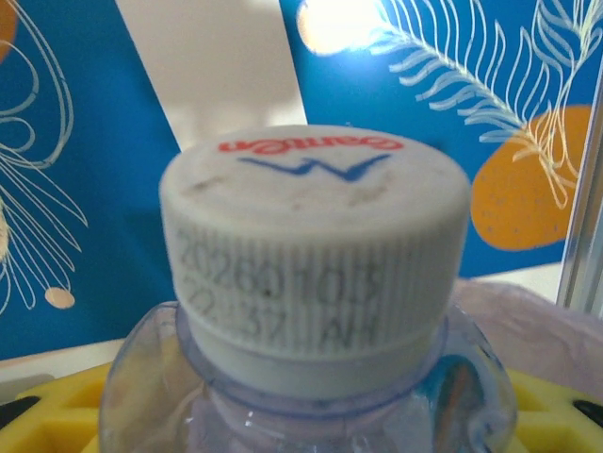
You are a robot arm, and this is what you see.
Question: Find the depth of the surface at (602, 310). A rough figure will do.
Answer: 17 inches.

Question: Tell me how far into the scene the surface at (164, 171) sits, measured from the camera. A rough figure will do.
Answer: 14 inches.

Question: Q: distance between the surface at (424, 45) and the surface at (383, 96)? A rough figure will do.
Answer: 2 inches.

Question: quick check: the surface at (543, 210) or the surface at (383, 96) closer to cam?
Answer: The surface at (383, 96).

